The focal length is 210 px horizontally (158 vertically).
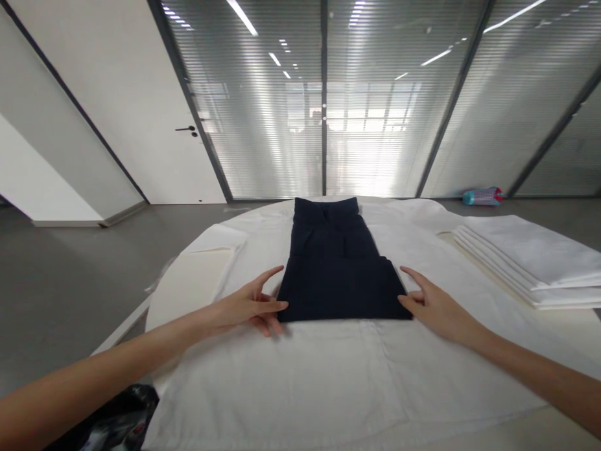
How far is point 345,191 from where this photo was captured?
3.846 meters

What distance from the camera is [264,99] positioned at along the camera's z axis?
126.89 inches

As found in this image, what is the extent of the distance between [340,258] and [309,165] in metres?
3.751

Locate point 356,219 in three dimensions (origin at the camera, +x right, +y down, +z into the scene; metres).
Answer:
(0.162, -0.025, 0.575)

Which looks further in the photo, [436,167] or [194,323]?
[436,167]

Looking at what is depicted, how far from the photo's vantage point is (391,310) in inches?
12.37

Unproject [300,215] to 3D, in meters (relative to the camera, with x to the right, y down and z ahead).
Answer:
(0.004, -0.039, 0.609)

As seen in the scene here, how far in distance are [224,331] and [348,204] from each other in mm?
523

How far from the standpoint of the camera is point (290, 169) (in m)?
4.919

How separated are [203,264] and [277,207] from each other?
0.348 metres

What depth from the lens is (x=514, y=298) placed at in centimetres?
31.5

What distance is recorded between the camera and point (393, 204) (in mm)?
669

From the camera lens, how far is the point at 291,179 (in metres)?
4.775

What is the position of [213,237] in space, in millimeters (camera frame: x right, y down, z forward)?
(-222, 42, 561)

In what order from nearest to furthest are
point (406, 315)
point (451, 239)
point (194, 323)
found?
point (194, 323), point (406, 315), point (451, 239)

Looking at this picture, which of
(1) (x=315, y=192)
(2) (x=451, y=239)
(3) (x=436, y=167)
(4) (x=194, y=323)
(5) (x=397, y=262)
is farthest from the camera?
(1) (x=315, y=192)

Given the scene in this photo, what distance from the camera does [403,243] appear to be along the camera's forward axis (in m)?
0.473

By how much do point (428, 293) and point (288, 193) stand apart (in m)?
4.203

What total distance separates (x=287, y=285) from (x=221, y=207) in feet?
7.459

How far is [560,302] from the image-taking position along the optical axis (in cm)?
28.4

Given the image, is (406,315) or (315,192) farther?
(315,192)

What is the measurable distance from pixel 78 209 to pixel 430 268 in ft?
10.088
